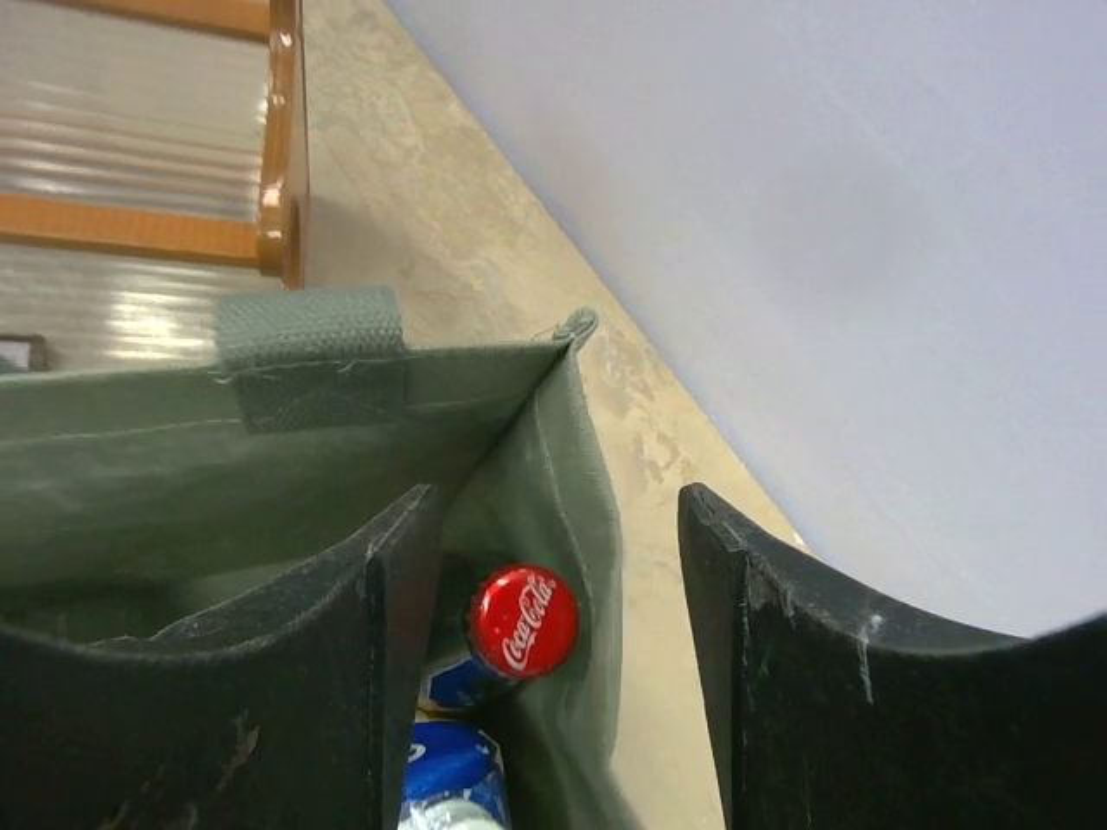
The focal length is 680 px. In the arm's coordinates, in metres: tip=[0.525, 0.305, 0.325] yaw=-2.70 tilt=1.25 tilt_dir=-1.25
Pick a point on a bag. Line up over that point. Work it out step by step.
Bag: at (166, 491)
Where the gripper would land: (466, 559)
Offset right in the image ≈ -0.094 m
Offset up in the image ≈ 0.012 m
Image right, in the arm's axes = (cos(yaw), sin(yaw)) = (cos(-2.70), sin(-2.70)) = (-0.904, -0.427)
Image up, in the arm's axes = (-sin(yaw), cos(yaw)) = (0.427, -0.904)
Move = offset right × image right + offset up × image up = -0.094 × (-0.904, -0.427) + 0.012 × (0.427, -0.904) = (0.090, 0.029) m
Target = tip + move = (0.525, 0.305) + (0.090, 0.029) = (0.615, 0.334) m
Length of the move = √(0.090² + 0.029²) = 0.095 m
Lined up to begin with (within 0.02 m)? 0.095 ≥ 0.02, so no
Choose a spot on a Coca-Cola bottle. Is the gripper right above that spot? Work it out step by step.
Coca-Cola bottle: at (505, 630)
Where the gripper would land: (466, 559)
Offset right in the image ≈ -0.005 m (measured in the arm's xy plane; from this camera angle, the point appears right of the landing spot)
Offset up in the image ≈ -0.027 m
Image right, in the arm's axes = (cos(yaw), sin(yaw)) = (cos(-2.70), sin(-2.70)) = (-0.904, -0.427)
Image up, in the arm's axes = (-sin(yaw), cos(yaw)) = (0.427, -0.904)
Move = offset right × image right + offset up × image up = -0.005 × (-0.904, -0.427) + (-0.027) × (0.427, -0.904) = (-0.007, 0.027) m
Target = tip + move = (0.525, 0.305) + (-0.007, 0.027) = (0.518, 0.332) m
Length of the move = √((-0.007)² + 0.027²) = 0.028 m
Lined up (within 0.02 m)? 0.028 ≥ 0.02, so no
